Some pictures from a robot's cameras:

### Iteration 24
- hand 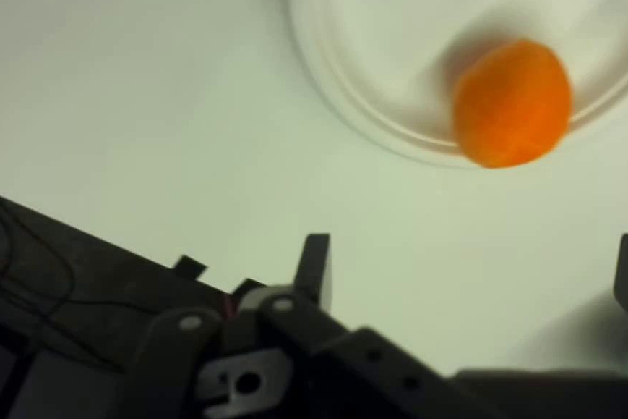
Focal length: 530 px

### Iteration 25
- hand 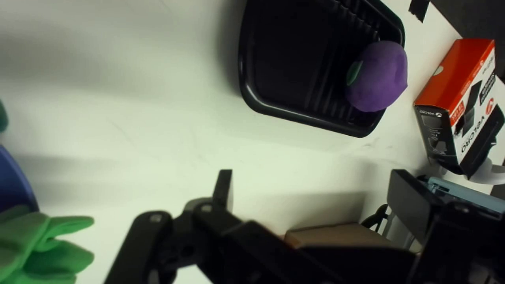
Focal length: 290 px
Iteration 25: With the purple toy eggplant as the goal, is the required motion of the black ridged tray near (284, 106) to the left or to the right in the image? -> Right.
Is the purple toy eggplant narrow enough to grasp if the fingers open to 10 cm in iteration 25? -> Yep.
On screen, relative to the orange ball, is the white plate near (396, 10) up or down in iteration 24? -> Up.
